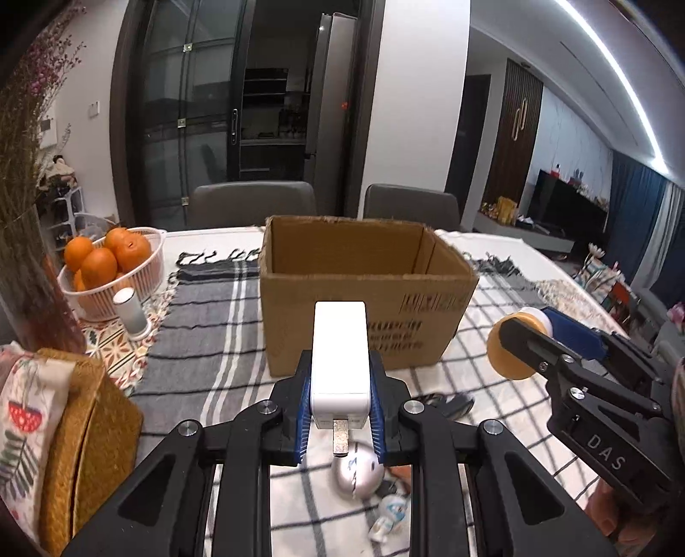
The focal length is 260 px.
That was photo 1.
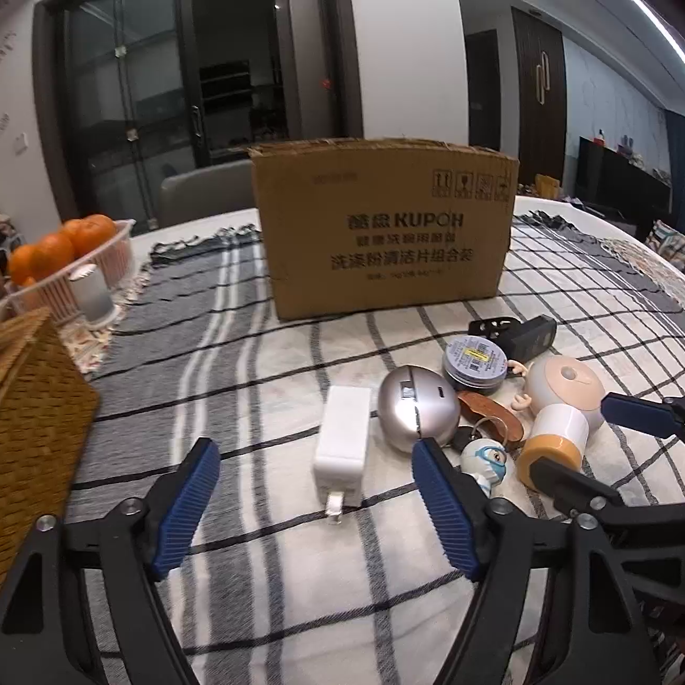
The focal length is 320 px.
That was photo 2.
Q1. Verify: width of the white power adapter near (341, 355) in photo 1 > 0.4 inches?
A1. Yep.

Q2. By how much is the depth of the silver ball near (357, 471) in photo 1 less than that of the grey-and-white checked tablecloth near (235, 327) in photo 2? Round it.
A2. 4 inches.

